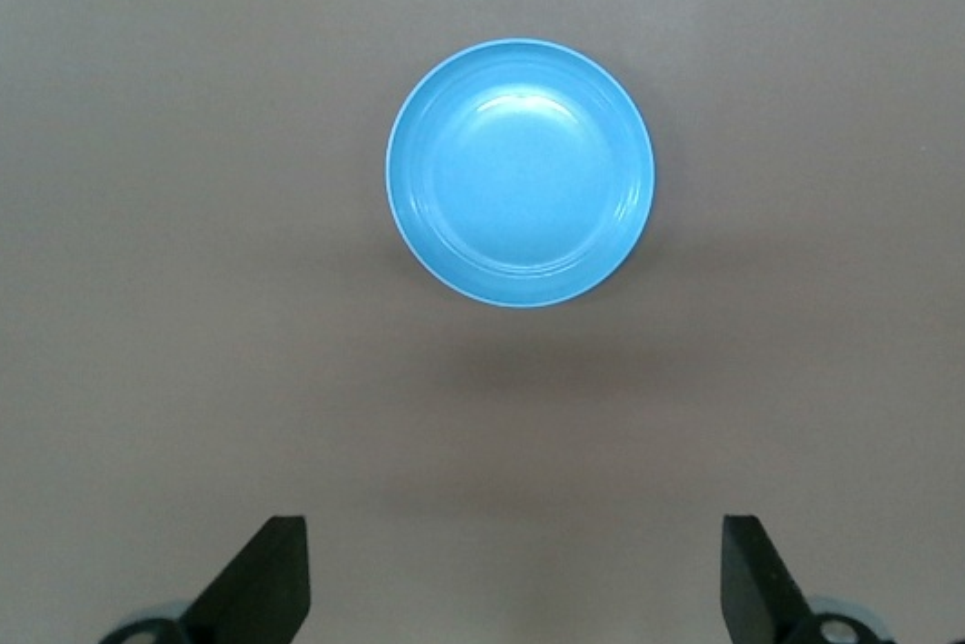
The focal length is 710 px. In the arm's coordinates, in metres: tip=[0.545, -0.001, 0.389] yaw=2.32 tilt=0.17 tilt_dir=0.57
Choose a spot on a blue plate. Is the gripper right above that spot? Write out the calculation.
Blue plate: at (521, 169)
Where the gripper would land: (562, 215)
Error right in the image ≈ -0.030 m
Error up in the image ≈ 0.036 m
Image right, in the arm's axes = (cos(yaw), sin(yaw)) = (cos(2.32), sin(2.32)) = (-0.681, 0.732)
Image up, in the arm's axes = (-sin(yaw), cos(yaw)) = (-0.732, -0.681)
Move = error right · image right + error up · image up = -0.030 · (-0.681, 0.732) + 0.036 · (-0.732, -0.681) = (-0.006, -0.046) m
New position = tip + move = (0.545, -0.001) + (-0.006, -0.046) = (0.539, -0.047) m
Distance to move = √((-0.006)² + (-0.046)²) = 0.046 m
Lined up (within 0.02 m)? 0.046 ≥ 0.02, so no
